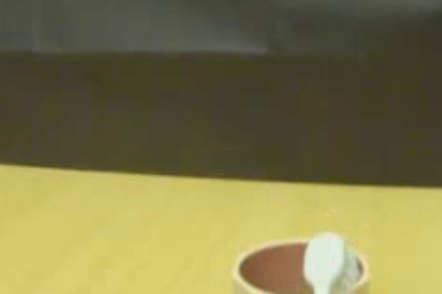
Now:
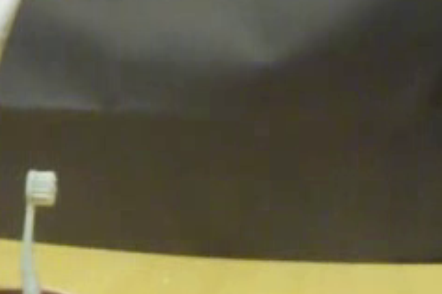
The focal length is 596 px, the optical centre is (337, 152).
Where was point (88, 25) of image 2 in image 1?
out of view
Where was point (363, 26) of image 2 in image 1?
out of view
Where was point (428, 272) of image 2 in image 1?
out of view
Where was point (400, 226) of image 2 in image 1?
out of view
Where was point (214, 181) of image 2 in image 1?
[377, 117]
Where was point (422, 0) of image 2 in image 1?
out of view
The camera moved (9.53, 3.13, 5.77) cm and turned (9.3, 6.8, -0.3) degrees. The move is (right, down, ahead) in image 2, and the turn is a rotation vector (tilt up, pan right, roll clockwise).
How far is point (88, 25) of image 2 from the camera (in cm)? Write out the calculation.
Match in image 1: out of view, so can't triangulate
Depth by eye ≈ 59.4 cm
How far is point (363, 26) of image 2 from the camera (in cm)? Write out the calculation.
Match in image 1: out of view, so can't triangulate
Depth by eye ≈ 58.2 cm
